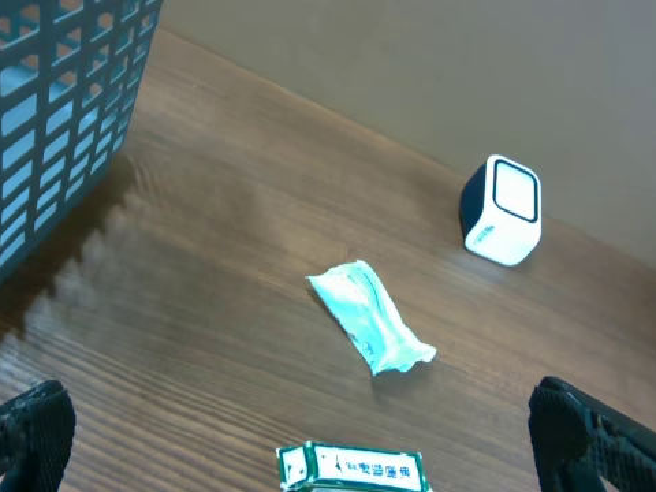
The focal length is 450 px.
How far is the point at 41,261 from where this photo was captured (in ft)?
1.094

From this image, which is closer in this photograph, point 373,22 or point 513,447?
point 513,447

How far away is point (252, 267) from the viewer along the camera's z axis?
42.3 centimetres

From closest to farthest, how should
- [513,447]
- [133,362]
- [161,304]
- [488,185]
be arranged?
[133,362]
[161,304]
[513,447]
[488,185]

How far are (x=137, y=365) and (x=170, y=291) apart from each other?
0.070 metres

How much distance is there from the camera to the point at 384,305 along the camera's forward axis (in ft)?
1.398

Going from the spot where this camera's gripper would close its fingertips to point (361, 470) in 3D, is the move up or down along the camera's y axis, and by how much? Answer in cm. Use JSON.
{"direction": "down", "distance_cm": 12.3}

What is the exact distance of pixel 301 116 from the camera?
0.644 m

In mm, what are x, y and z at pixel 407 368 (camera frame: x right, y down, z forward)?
(72, 111, 406)

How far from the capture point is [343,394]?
377mm

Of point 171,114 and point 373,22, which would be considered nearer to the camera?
point 171,114

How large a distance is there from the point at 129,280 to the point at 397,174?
417 mm

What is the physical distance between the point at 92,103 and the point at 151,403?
0.694 ft

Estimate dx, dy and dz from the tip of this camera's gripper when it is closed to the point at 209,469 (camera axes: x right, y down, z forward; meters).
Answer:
(-0.074, 0.117, 0.198)

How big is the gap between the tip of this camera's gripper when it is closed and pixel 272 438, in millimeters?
258

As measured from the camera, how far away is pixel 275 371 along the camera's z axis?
0.362 metres

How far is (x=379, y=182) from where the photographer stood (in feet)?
2.019

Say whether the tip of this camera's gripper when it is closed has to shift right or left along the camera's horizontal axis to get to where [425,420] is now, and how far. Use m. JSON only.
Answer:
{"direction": "right", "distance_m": 0.092}

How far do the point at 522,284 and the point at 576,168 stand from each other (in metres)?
0.237

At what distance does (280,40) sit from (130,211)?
0.372 m

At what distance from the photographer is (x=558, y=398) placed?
0.087 metres

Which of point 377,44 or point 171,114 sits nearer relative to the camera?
point 171,114

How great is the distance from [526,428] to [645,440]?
420mm

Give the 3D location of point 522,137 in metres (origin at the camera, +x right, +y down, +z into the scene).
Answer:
(0.293, -0.164, 0.684)

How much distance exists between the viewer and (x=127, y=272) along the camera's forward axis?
360 mm

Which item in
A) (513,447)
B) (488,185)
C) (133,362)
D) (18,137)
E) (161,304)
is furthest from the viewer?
(488,185)

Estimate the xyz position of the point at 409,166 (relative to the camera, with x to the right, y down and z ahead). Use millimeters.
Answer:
(122, -121, 682)
